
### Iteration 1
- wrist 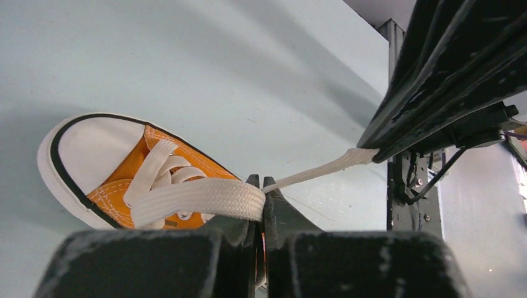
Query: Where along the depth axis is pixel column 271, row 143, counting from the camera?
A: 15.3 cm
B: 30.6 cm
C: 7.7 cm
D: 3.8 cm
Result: B: 30.6 cm
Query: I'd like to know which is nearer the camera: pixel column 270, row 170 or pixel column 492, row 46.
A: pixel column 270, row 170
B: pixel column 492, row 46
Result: B: pixel column 492, row 46
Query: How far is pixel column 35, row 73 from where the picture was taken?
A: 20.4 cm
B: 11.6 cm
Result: A: 20.4 cm
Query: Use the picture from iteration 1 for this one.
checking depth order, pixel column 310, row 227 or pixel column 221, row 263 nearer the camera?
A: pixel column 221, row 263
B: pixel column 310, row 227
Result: A: pixel column 221, row 263

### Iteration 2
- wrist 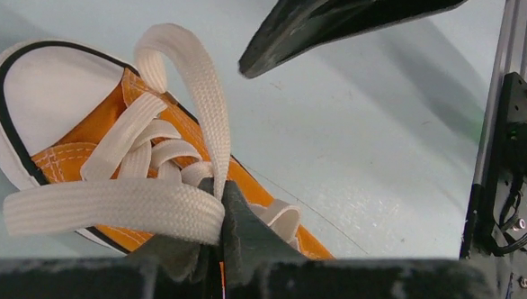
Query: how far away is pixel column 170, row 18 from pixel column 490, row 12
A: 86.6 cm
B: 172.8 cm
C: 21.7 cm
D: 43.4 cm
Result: D: 43.4 cm

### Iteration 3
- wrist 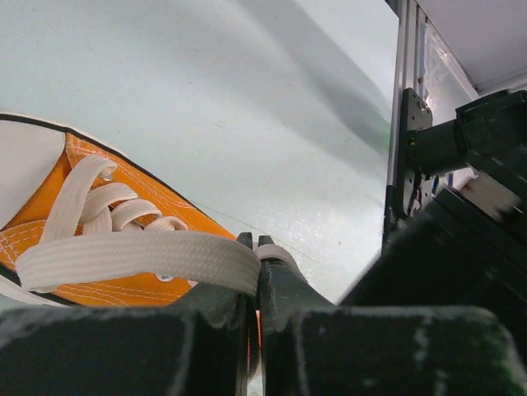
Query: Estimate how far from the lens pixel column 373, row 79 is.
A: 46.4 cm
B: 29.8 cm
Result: A: 46.4 cm

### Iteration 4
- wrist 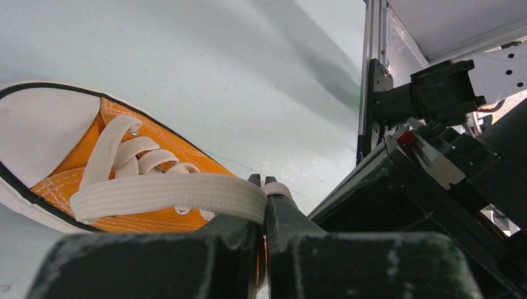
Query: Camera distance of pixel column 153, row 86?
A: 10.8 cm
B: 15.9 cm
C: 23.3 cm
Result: C: 23.3 cm
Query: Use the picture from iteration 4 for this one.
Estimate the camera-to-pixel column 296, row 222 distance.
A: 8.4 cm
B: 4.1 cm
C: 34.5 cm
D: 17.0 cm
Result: A: 8.4 cm
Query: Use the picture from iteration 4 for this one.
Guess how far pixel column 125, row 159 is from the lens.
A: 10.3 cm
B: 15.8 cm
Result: B: 15.8 cm
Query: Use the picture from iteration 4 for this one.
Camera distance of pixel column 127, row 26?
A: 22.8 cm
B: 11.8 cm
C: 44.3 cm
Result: A: 22.8 cm
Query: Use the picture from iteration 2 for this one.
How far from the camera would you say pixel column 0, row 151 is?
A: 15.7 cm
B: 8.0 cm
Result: A: 15.7 cm
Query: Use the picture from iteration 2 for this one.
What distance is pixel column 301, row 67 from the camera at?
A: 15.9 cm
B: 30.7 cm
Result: B: 30.7 cm
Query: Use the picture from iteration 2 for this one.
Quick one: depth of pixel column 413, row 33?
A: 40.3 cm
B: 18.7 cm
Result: A: 40.3 cm
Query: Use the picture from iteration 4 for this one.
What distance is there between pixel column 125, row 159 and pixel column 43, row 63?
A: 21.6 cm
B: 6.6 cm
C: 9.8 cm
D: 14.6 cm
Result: C: 9.8 cm
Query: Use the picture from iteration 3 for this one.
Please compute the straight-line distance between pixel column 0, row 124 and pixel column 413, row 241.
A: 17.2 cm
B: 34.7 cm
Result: A: 17.2 cm
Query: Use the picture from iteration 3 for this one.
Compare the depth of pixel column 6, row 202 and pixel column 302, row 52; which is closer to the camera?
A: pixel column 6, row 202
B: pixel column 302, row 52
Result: A: pixel column 6, row 202
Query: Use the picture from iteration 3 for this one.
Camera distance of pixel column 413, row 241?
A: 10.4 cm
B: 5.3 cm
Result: A: 10.4 cm
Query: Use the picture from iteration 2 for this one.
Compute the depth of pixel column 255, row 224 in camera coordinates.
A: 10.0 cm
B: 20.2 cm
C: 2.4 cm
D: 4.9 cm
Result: A: 10.0 cm
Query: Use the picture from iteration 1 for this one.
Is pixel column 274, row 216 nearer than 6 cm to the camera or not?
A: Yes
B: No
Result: B: No
